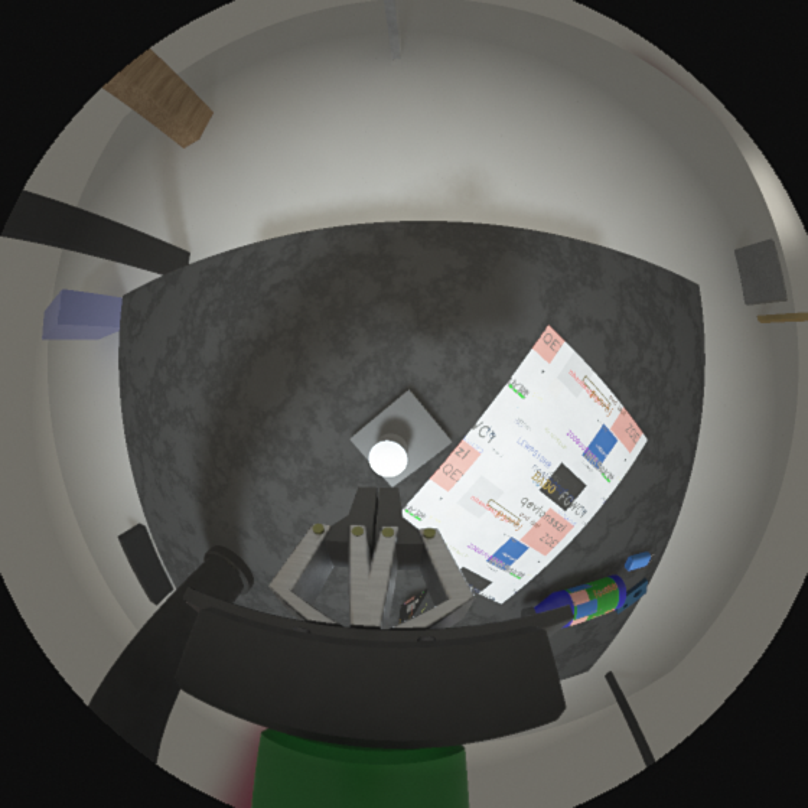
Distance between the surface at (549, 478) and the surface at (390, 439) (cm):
18.3 centimeters
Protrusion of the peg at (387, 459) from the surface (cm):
2.7 centimeters
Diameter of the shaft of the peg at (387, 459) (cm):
3.3 centimeters
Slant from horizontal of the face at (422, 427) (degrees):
0°
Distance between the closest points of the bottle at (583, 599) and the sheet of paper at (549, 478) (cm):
2.7 centimeters
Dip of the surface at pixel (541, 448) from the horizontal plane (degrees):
0°
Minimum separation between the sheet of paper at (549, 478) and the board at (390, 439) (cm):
0.9 centimeters
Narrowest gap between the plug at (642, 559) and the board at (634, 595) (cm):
5.9 centimeters
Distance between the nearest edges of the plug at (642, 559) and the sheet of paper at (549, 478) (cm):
14.3 centimeters
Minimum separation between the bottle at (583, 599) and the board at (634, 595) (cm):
6.2 centimeters
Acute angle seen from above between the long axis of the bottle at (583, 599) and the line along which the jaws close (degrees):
3°
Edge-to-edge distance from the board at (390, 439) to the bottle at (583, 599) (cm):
25.8 centimeters
